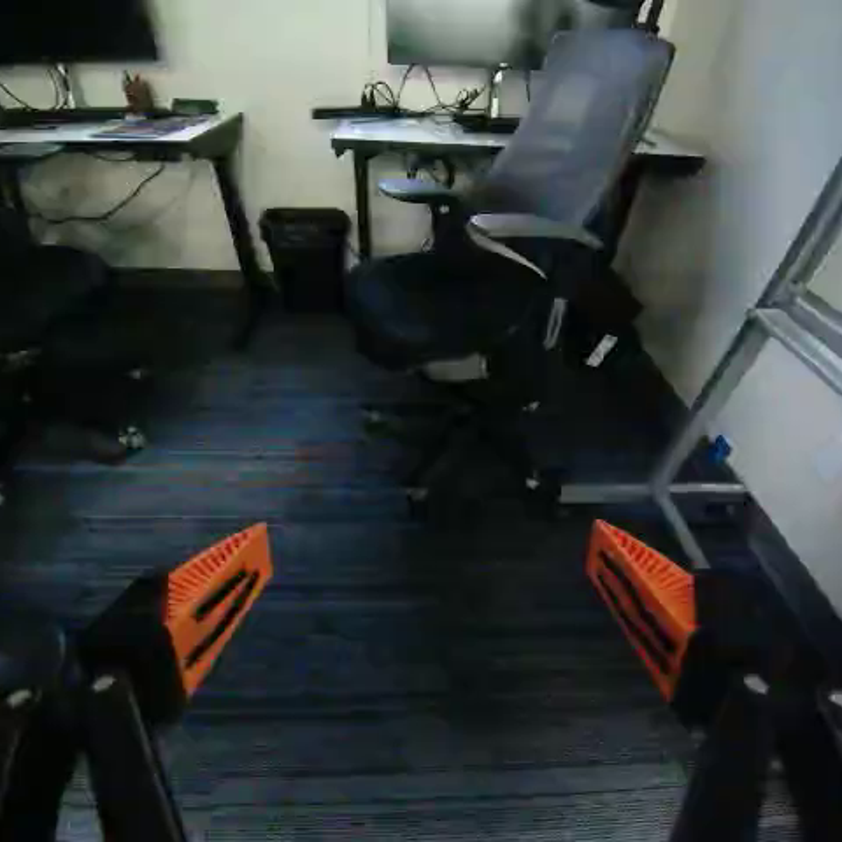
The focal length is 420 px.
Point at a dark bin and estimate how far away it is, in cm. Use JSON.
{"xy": [307, 237], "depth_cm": 181.0}
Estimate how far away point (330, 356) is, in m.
1.76
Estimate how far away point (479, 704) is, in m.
0.88
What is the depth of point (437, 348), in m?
0.90
